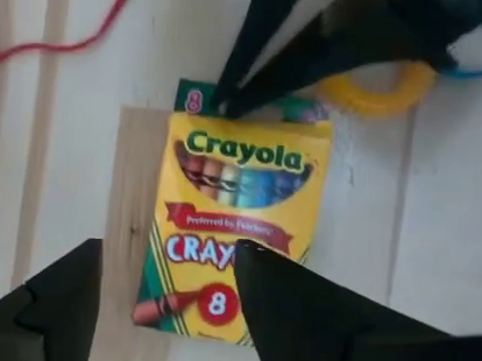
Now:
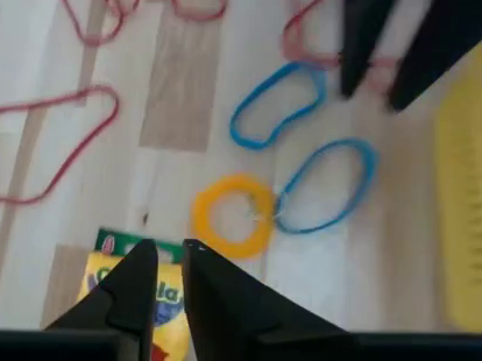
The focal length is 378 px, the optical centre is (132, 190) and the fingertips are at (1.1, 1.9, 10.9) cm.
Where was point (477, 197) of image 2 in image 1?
out of view
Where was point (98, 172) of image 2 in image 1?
[174, 1]
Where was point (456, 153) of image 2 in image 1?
out of view
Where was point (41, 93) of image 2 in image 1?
out of view
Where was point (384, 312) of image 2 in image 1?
out of view
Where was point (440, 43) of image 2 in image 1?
out of view
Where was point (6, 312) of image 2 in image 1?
[60, 199]
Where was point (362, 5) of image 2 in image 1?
out of view
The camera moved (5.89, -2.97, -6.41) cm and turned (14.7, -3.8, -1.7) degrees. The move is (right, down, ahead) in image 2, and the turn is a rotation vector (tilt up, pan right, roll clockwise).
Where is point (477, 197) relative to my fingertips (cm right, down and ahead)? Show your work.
Same point in image 1: out of view, so can't triangulate
Estimated depth ≈ 17.3 cm
Right of the camera ≈ 16.0 cm
Down from the camera ≈ 0.3 cm
From the fingertips = (right, down, depth) − fingertips = (16.0, 0.3, 17.3) − (1.1, 1.9, 10.9) = (14.9, -1.6, 6.4) cm
Between the fingers? no
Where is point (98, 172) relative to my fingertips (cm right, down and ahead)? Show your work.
Same point in image 1: (174, 1)
Lens distortion: small
Corrected for the turn = (174, 1) rotated by (-14.7, 3.8, 1.7) degrees = (199, 111)
Shift in x = 199 − 98 = 101 px
Pixels from centre = 199 − 132 = 67 px
Depth = (focal length × move right − pixels from centre × move ahead) ÷ shift = (378 × 5.89 − 67 × (-6.41)) ÷ 101 = (2226.42 − (-429.47)) ÷ 101 = 2655.89 ÷ 101 = 26.3 cm
Right of the camera = (x − centre x) × depth ÷ focal length = (98 − 132) × 26.3 ÷ 378 = -2.4 cm
Down from the camera = (y − centre y) × depth ÷ focal length = (172 − 190) × 26.3 ÷ 378 = -1.3 cm
From the fingertips = (right, down, depth) − fingertips = (-2.4, -1.3, 26.3) − (1.1, 1.9, 10.9) = (-3.5, -3.2, 15.4) cm
Between the fingers? no
